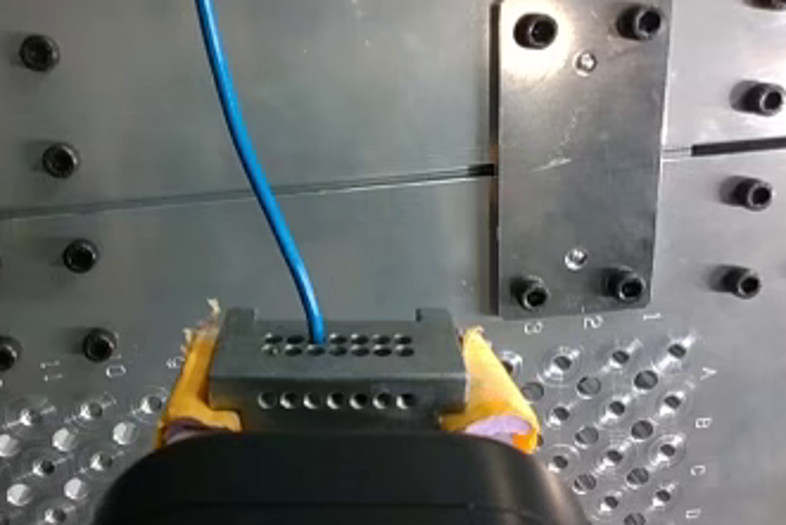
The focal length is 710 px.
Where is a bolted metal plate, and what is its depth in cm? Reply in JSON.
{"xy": [582, 79], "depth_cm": 21.1}
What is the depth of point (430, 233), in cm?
22.8
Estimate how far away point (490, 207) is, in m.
0.23
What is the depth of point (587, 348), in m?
0.25
